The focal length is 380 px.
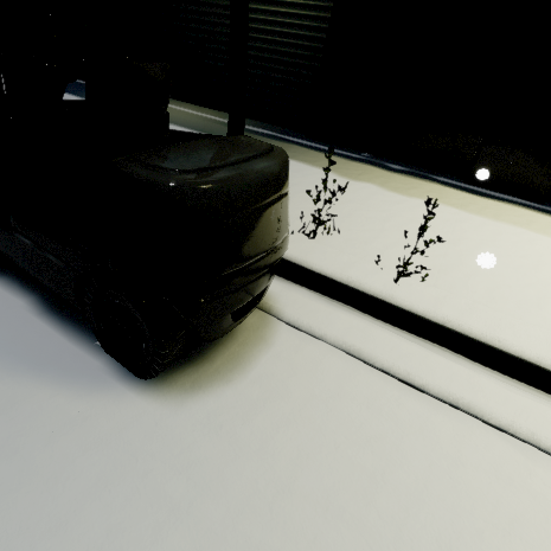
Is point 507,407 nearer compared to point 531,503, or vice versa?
point 531,503

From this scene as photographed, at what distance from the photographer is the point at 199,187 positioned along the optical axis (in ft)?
4.88

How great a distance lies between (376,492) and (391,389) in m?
0.66

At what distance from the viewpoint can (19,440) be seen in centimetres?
160

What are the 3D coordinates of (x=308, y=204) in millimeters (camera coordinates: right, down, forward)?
(320, -730, 3884)

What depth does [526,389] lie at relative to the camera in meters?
2.45

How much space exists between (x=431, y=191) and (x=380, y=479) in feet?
13.1

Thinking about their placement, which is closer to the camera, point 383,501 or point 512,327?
point 383,501

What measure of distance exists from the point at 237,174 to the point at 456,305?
6.03ft

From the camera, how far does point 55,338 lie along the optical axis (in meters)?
2.12

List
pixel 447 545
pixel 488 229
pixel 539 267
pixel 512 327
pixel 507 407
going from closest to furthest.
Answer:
pixel 447 545 < pixel 507 407 < pixel 512 327 < pixel 539 267 < pixel 488 229

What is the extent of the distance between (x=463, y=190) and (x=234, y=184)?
4.57 meters

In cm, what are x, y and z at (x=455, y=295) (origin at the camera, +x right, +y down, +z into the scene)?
(123, 13, 279)

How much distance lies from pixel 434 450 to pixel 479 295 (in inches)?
52.1

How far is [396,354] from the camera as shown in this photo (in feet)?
8.13

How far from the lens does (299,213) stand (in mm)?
3616

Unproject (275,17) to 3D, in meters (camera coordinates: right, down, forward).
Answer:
(-0.02, -4.29, 6.15)

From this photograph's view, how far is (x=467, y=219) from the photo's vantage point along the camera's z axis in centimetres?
429

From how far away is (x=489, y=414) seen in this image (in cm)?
224

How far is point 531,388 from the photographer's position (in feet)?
8.12

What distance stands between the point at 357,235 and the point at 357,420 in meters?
1.77

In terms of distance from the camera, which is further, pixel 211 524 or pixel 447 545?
pixel 447 545

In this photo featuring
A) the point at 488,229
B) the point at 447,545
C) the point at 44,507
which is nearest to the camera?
the point at 44,507
